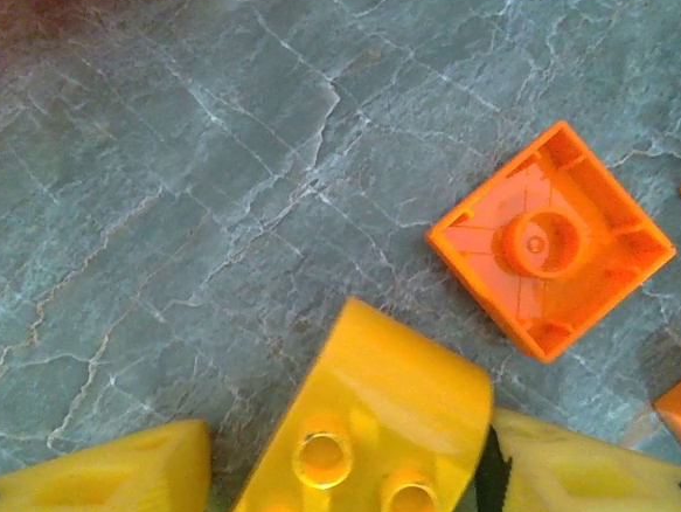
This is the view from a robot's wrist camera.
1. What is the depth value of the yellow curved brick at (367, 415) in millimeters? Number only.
73
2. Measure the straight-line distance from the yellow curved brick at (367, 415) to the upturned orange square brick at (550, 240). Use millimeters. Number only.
48
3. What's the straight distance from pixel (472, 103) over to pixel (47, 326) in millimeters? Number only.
101
